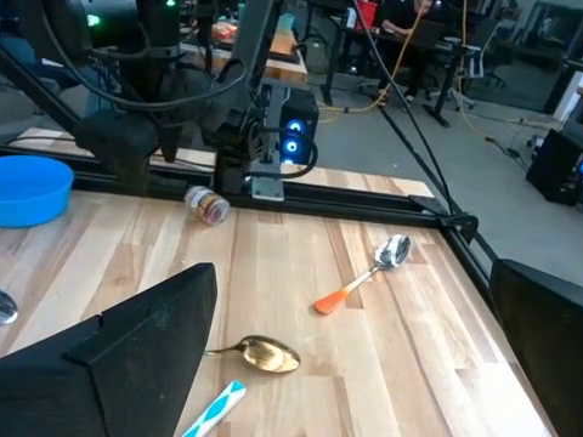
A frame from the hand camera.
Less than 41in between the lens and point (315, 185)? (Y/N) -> Y.
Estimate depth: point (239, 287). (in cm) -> Roughly 48.6cm.
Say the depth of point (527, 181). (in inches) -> Roughly 136.7in.
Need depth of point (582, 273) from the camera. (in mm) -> Roughly 2290mm.
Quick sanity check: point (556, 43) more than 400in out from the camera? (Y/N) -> N.
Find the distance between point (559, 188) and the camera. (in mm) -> Roughly 3102mm.
